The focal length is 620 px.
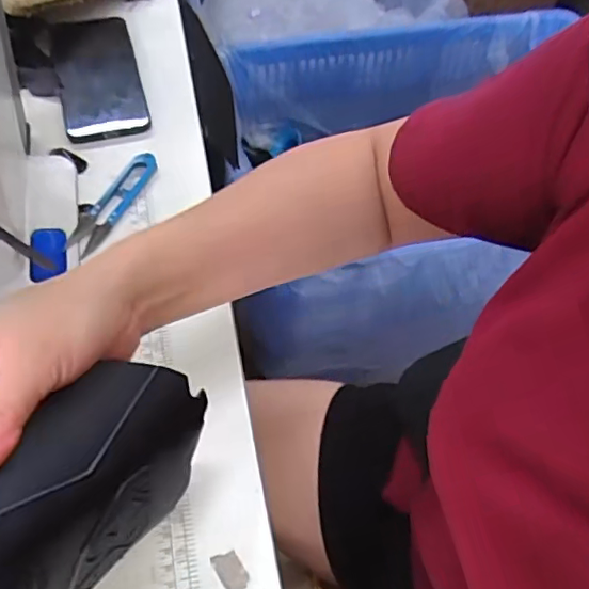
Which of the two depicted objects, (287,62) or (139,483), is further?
(287,62)

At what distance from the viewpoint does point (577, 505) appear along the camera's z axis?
23.9 cm

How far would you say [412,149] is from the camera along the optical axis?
15.33 inches

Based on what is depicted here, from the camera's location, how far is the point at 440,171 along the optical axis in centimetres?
38.5

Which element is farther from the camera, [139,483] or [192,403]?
[192,403]

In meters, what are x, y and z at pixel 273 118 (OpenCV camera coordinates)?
(-0.038, -0.318, 1.121)

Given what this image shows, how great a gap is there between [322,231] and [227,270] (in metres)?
0.073

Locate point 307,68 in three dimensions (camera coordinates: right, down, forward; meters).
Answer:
(0.023, -0.390, 1.069)

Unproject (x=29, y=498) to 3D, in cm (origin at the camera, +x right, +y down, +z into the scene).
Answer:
(-10.9, 8.4, 25.3)

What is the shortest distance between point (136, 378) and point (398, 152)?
0.698 ft

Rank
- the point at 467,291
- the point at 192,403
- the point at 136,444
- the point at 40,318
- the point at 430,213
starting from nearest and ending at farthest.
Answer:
the point at 40,318 → the point at 136,444 → the point at 192,403 → the point at 430,213 → the point at 467,291

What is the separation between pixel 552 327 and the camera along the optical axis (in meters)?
0.265

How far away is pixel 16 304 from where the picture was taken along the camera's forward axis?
0.283 m

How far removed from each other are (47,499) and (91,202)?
346mm

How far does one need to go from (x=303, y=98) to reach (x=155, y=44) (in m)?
0.440

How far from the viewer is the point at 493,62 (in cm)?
111.6

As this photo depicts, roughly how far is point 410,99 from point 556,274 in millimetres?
944

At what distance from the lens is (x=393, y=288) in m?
0.778

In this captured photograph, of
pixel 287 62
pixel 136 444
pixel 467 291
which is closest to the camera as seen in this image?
pixel 136 444

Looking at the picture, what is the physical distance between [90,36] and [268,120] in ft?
1.612

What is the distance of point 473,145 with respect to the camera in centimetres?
37.7

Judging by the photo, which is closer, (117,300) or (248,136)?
(117,300)

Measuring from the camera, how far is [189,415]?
0.347 m
